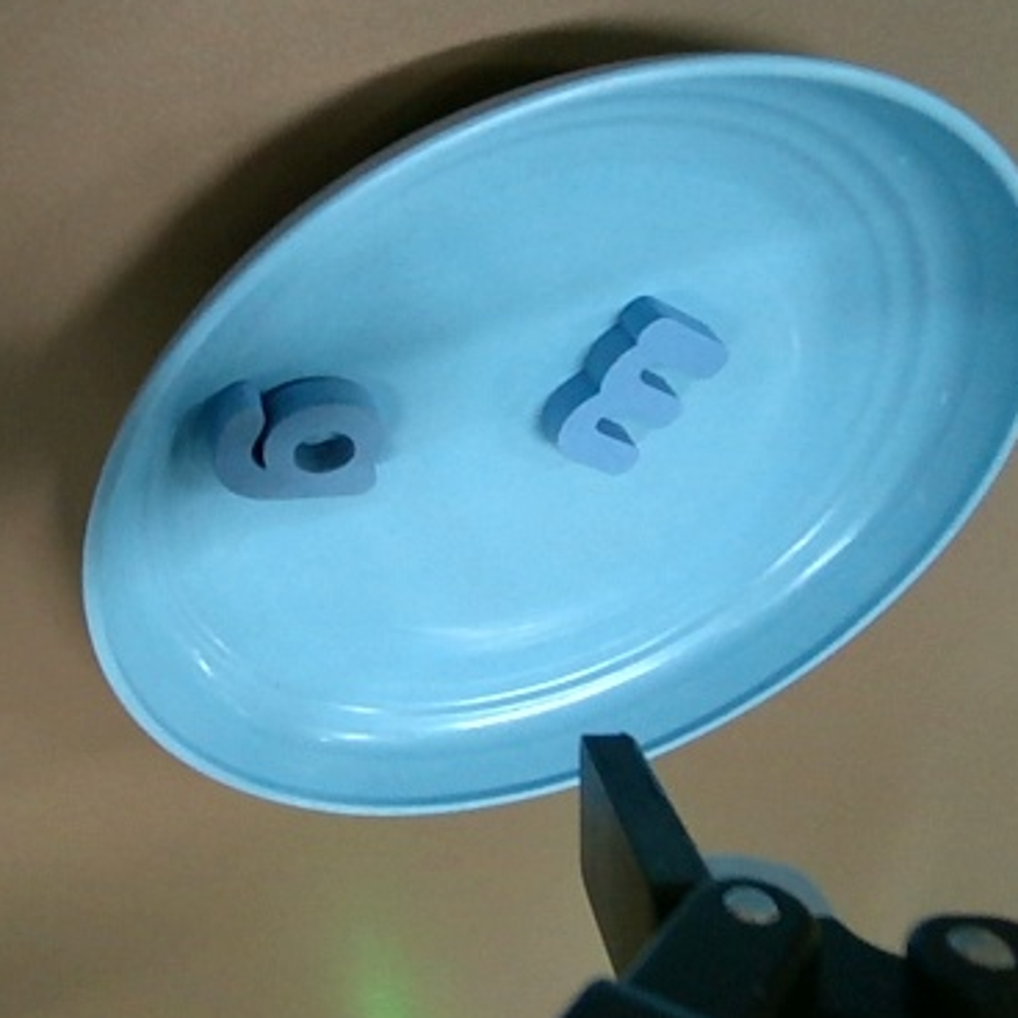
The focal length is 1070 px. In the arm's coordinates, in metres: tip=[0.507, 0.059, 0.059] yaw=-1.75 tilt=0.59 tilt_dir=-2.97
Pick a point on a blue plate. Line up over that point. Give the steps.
Blue plate: at (845, 615)
Going straight down, the gripper lands at: (227, 499)
Gap right in the picture ≈ 0.144 m
Gap up in the picture ≈ -0.058 m
Picture right, in the arm's axes = (cos(yaw), sin(yaw)) = (cos(-1.75), sin(-1.75)) = (-0.178, -0.984)
Picture up, in the arm's axes = (-sin(yaw), cos(yaw)) = (0.984, -0.178)
Move = gap right * picture right + gap up * picture up = 0.144 * (-0.178, -0.984) + (-0.058) * (0.984, -0.178) = (-0.083, -0.131) m
New position = tip + move = (0.507, 0.059) + (-0.083, -0.131) = (0.424, -0.072) m
Length of the move = sqrt((-0.083)^2 + (-0.131)^2) = 0.155 m
Lined up before the move (within 0.02 m)? 0.155 >= 0.02, so no
